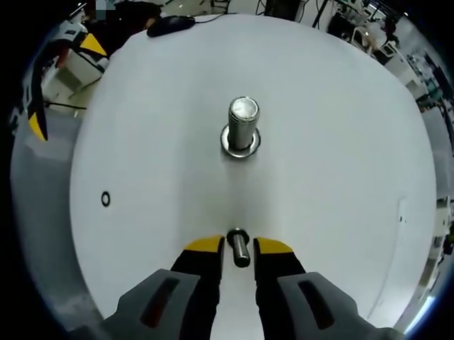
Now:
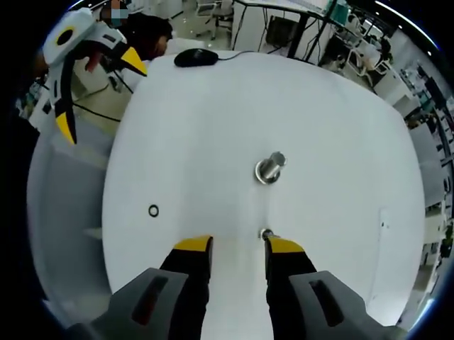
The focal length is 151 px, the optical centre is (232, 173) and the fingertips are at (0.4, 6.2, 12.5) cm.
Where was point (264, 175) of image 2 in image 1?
[236, 146]
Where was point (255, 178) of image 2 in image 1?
[223, 150]
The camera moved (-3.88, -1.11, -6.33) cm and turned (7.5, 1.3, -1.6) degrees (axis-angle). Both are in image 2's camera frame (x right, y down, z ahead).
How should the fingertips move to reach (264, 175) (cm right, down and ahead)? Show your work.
Match in image 1: (236, 146)
Lens distortion: small
With the camera's turn undone = (236, 146) rotated by (-7.5, -1.3, 1.6) degrees = (233, 166)
Shift in x = 233 - 264 = -31 px
Pixels from centre = 233 - 232 = 1 px
Depth = (focal length * move right - pixels from centre * move ahead) / shift = (151 * (-3.88) - 1 * (-6.33)) / (-31) = (-585.88 - (-6.33)) / (-31) = -579.55 / (-31) = 18.7 cm
Right of the camera = (x - centre x) * depth / focal length = (264 - 232) * 18.7 / 151 = 4.0 cm
Down from the camera = (y - centre y) * depth / focal length = (175 - 173) * 18.7 / 151 = 0.2 cm
From the fingertips = (right, down, depth) - fingertips = (4.0, 0.2, 18.7) - (0.4, 6.2, 12.5) = (3.6, -6.0, 6.2) cm
Would closing now pinch that exact spot? no
